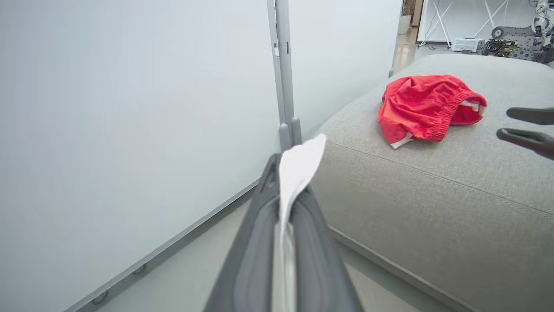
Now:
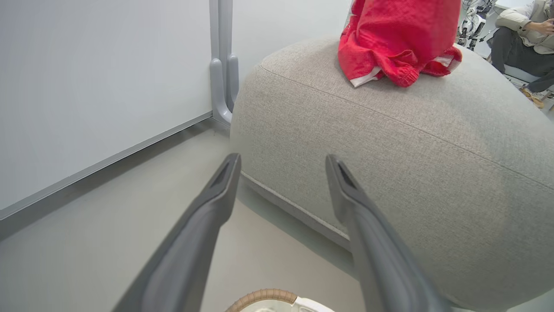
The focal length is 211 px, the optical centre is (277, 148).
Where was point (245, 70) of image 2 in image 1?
[306, 125]
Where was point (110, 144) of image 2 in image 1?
[216, 198]
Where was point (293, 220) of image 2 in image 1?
[361, 257]
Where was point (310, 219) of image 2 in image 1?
[375, 256]
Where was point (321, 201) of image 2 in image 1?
[381, 240]
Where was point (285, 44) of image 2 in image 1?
[338, 94]
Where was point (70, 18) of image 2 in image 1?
[196, 124]
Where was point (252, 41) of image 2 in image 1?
[309, 102]
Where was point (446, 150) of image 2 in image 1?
[480, 197]
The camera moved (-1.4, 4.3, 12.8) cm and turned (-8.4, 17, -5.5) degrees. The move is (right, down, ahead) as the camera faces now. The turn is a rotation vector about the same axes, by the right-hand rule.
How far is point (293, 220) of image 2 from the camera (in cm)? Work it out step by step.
Match in image 1: (361, 257)
Lens distortion: small
Corrected for the turn = (361, 257) rotated by (8.4, -17, 5.5) degrees = (284, 219)
Shift in x = 284 - 293 = -9 px, too small to triangulate
Depth by eye ≈ 49.8 cm
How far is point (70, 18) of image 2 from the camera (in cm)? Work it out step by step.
Match in image 1: (196, 124)
Lens distortion: too large to triangulate
Depth by eye ≈ 30.7 cm
